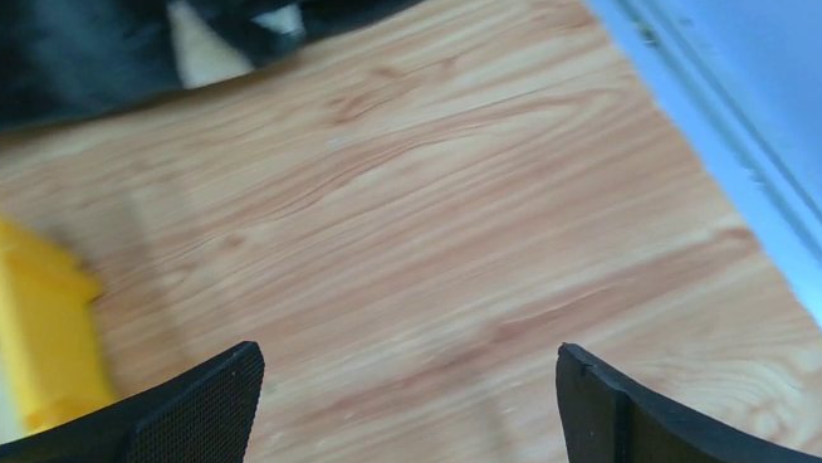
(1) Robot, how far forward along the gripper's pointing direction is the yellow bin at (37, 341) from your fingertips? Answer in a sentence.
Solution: Along the gripper's pointing direction, the yellow bin lies ahead of the fingertips by 4.4 centimeters.
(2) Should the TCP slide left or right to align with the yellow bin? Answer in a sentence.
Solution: Relative to my fingers, the yellow bin is on my left.
